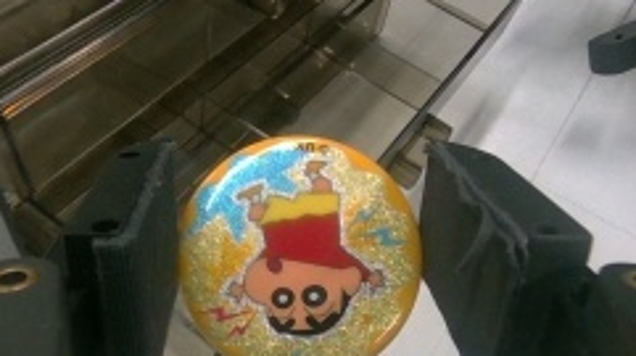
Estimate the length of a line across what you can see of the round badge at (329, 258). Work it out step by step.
True size ≈ 4.1 cm
Opposite edges: (183, 258), (420, 258)
Size in the image = 420 - 183 = 237 px
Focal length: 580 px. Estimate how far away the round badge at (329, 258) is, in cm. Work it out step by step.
Distance from the camera = focal length · true size / size in the image = 580 · 4.1 / 237 = 10.0 cm
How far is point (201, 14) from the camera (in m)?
0.17
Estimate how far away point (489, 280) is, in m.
0.09
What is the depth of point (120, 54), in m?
0.15
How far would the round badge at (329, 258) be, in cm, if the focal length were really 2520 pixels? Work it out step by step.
Distance from the camera = focal length · true size / size in the image = 2520 · 4.1 / 237 = 43.6 cm
